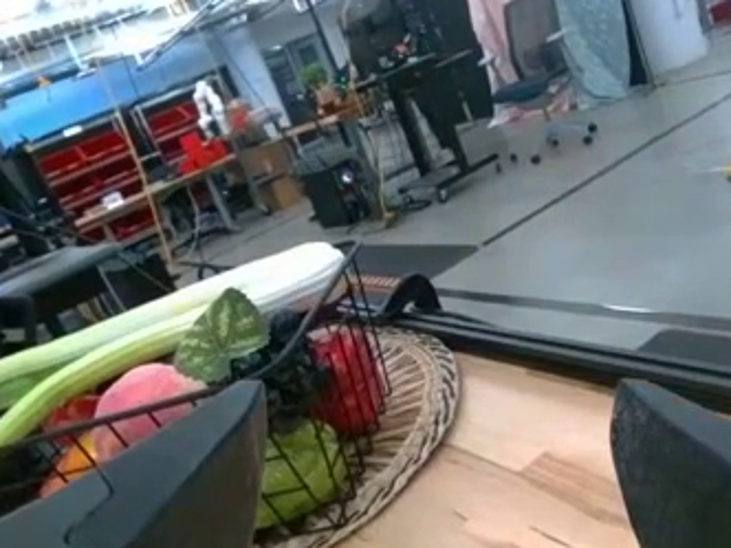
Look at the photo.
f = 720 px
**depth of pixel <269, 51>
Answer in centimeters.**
589.4 centimeters

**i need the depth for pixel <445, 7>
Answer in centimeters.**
565.6 centimeters

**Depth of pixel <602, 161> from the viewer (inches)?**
187.9 inches

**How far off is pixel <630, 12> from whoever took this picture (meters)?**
5.803 meters

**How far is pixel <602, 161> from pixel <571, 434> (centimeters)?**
465.1 centimeters

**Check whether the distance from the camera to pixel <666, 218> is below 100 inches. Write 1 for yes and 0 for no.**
0

